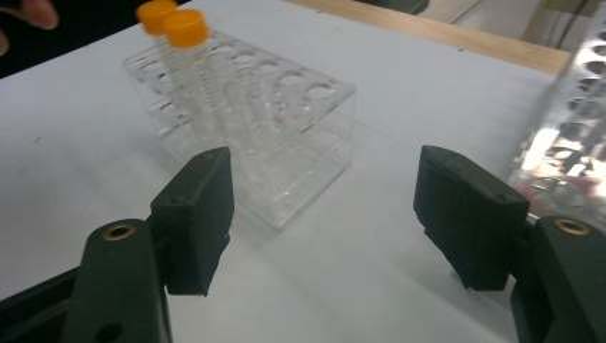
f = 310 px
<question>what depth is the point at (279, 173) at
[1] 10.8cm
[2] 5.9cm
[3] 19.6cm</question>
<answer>3</answer>
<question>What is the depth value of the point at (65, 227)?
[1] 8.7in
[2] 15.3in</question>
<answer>1</answer>
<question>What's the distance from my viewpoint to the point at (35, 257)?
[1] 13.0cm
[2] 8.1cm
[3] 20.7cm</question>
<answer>3</answer>
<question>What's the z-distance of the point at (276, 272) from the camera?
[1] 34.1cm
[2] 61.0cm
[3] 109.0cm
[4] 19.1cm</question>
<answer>4</answer>
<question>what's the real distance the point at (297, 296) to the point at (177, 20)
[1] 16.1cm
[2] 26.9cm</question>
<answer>1</answer>
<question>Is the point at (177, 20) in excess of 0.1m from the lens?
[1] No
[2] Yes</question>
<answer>2</answer>
